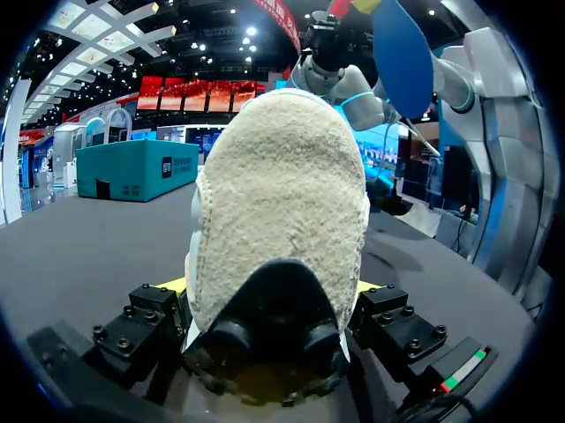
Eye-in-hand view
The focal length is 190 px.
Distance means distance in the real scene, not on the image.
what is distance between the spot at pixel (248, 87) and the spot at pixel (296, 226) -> Somewhere around 612 centimetres.
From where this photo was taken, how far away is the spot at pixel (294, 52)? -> The camera is 394 centimetres from the spot at pixel (294, 52).
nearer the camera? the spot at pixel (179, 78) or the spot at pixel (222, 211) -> The spot at pixel (222, 211) is closest.
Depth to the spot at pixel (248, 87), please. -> The depth is 478 centimetres.
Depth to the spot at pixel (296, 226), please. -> 5 centimetres or so.
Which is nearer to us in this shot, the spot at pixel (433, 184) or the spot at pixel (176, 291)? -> Should be the spot at pixel (176, 291).
